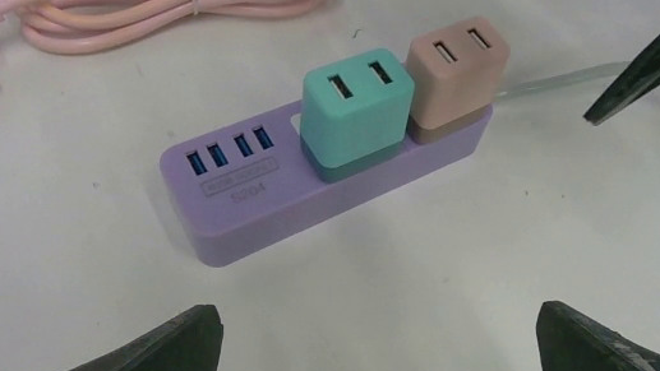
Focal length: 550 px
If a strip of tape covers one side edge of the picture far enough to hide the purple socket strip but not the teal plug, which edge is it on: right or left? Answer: left
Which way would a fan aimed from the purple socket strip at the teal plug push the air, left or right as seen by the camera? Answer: right
